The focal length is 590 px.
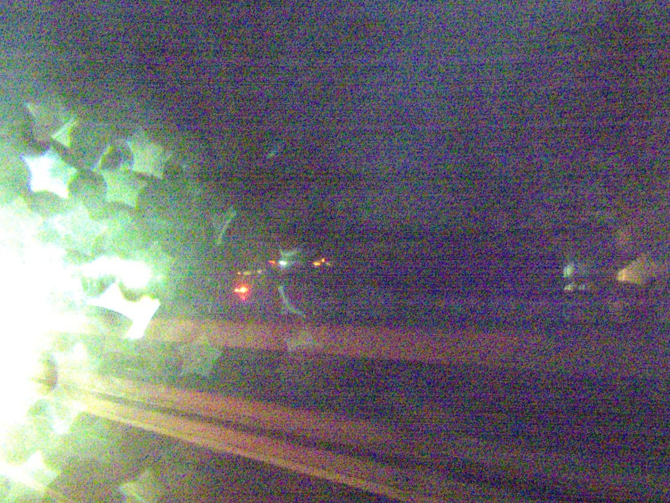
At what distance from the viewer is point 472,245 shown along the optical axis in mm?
22291

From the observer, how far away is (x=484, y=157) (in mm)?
21414

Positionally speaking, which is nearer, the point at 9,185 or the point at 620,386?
the point at 620,386

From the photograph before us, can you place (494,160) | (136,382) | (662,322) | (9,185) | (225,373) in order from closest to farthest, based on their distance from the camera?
(136,382) < (225,373) < (494,160) < (662,322) < (9,185)

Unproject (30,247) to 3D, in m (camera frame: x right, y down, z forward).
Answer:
(-19.14, -0.26, 36.67)

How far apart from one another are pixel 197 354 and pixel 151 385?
9.46 metres

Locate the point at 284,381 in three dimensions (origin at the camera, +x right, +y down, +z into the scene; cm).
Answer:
(-159, 391, 1806)

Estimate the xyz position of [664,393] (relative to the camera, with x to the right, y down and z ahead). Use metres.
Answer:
(1.25, 0.53, 2.24)

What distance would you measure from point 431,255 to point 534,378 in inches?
737

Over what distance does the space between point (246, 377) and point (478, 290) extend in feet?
32.0

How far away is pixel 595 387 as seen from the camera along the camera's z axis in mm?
2374

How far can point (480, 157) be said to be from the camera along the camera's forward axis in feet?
69.8

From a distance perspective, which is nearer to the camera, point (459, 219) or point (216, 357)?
point (216, 357)

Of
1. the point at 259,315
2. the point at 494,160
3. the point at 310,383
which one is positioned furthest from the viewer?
the point at 259,315

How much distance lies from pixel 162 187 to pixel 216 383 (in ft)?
19.1

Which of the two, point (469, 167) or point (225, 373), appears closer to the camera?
point (225, 373)

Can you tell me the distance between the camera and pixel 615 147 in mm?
17718

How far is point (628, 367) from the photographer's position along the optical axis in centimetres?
229

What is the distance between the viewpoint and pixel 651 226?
72.4 ft

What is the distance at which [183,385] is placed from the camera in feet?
45.2

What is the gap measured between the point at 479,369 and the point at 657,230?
72.8ft

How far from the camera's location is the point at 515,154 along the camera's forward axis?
20.8 m

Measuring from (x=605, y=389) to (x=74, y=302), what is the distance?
60.0 metres
